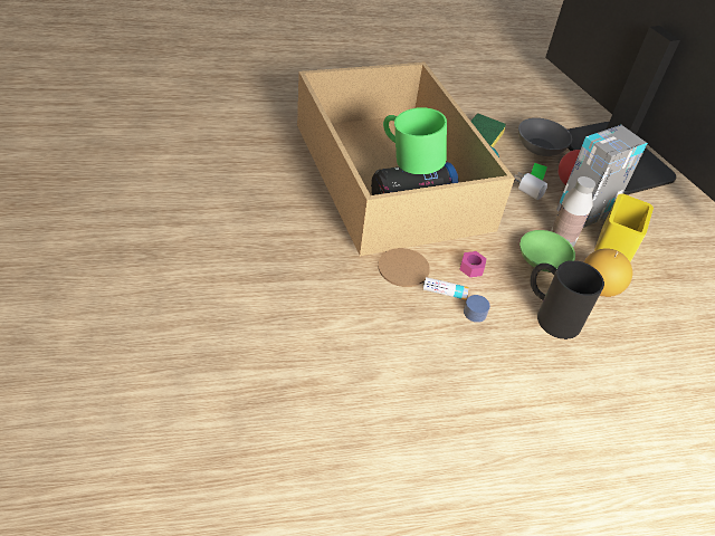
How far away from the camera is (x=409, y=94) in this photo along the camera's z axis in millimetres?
1347

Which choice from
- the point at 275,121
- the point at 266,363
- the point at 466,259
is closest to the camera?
the point at 266,363

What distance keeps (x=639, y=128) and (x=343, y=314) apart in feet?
2.401

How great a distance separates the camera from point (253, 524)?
2.499 ft

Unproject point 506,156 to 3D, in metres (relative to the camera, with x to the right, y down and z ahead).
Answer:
(0.303, -0.226, 1.320)

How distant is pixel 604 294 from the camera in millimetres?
1036

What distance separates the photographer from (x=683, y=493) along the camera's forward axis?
83.1 centimetres

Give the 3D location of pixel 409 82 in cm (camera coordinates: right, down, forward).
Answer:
(10.5, -37.7, 132.5)

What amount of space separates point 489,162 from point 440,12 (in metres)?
0.813

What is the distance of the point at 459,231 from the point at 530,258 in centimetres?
12.9

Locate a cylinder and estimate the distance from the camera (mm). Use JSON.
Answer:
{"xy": [476, 308], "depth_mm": 993}

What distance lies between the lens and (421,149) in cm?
107.1

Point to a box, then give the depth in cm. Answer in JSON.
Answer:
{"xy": [606, 168], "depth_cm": 108.1}

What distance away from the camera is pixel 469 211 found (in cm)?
109.4

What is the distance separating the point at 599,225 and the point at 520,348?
363 millimetres

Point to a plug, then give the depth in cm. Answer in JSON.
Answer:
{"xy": [531, 185], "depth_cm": 121.4}

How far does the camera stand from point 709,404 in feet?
3.058

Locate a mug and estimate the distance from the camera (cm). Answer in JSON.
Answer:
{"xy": [419, 147], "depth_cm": 107.0}

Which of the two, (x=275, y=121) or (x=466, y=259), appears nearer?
(x=466, y=259)

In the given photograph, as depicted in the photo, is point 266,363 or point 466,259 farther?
point 466,259

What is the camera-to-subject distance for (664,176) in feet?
4.290
